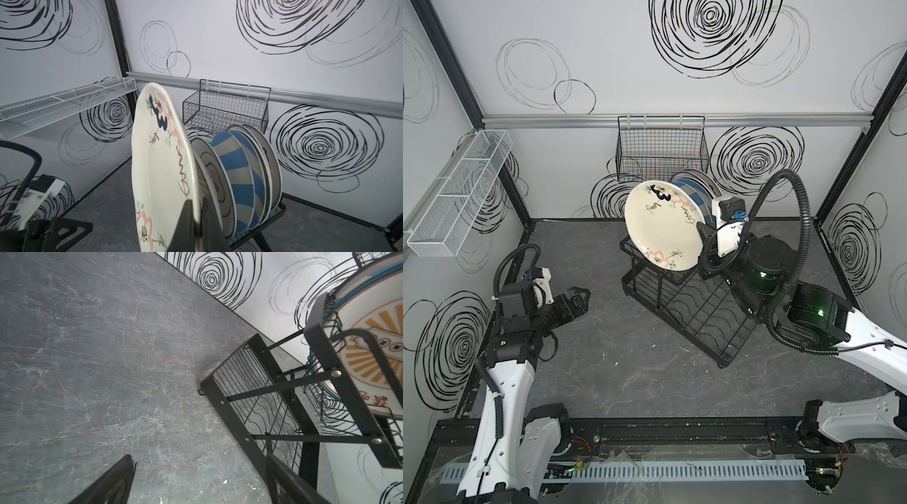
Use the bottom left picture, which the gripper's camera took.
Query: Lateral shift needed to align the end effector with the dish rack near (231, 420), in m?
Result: 0.069 to the right
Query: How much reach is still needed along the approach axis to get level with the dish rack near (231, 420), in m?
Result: 0.177
